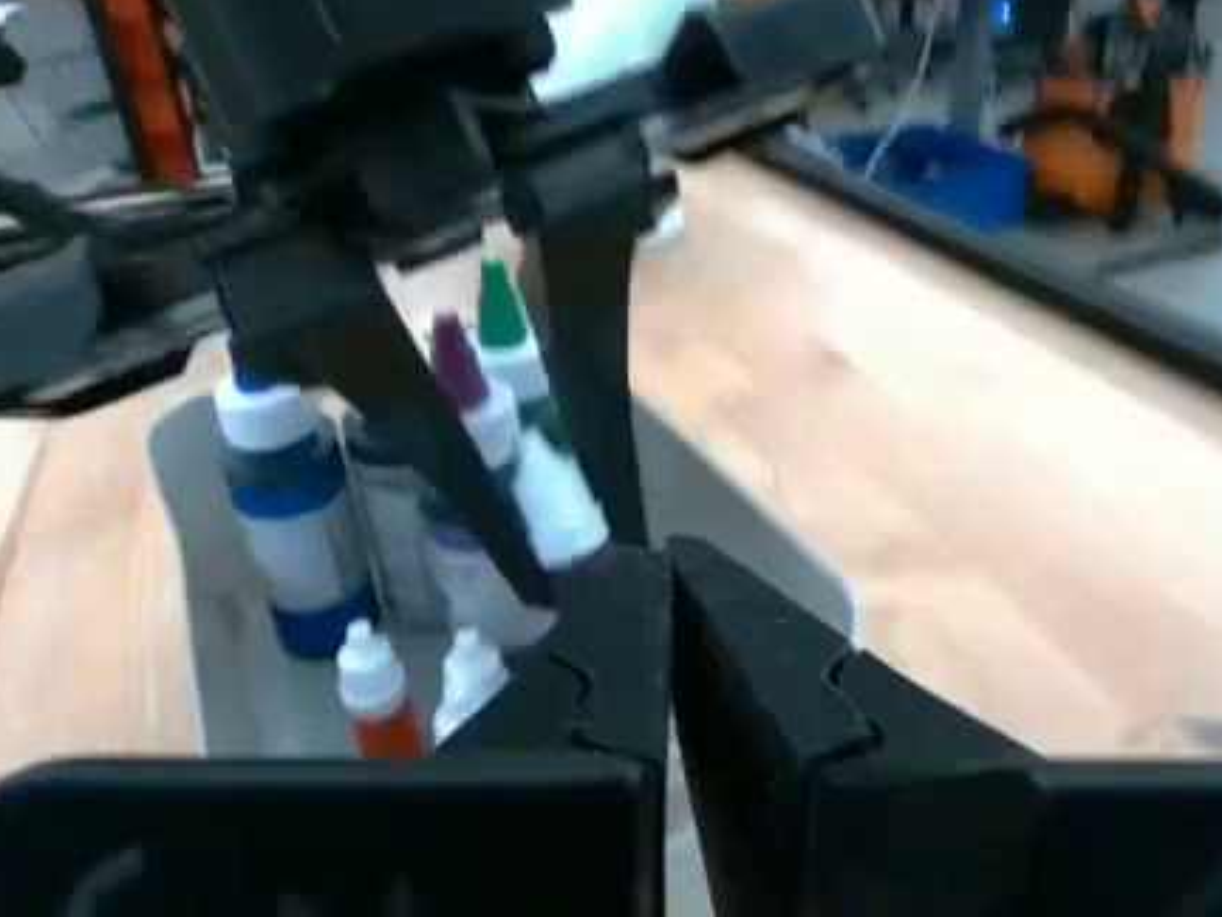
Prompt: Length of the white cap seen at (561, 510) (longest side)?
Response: I make the white cap seen at (561, 510) about 2.8 centimetres.

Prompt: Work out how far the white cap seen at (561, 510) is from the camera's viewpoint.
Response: I'd estimate 18.7 centimetres.

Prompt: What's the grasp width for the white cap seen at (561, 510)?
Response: Best guess: 1.4 centimetres.

